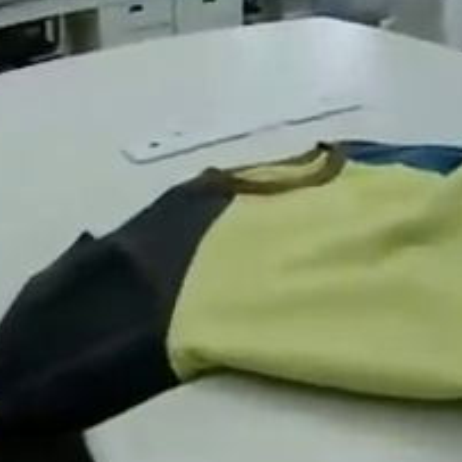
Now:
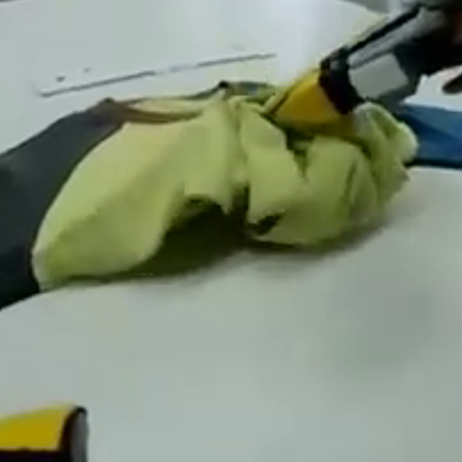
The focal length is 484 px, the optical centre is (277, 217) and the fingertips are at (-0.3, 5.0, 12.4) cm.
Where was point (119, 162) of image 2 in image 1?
[239, 240]
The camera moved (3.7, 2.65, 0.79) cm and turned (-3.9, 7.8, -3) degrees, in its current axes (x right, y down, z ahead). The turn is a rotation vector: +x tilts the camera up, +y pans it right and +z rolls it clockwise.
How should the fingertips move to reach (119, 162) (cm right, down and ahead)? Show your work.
Match in image 1: (239, 240)
Lens distortion: too large to triangulate
Depth: about 32.2 cm
Right of the camera: about -10.9 cm
Down from the camera: about -3.8 cm
From the fingertips = (right, down, depth) - fingertips = (-10.9, -3.8, 32.2) - (-0.3, 5.0, 12.4) = (-10.6, -8.8, 19.8) cm
If I closed now, would that point be between the fingertips? no
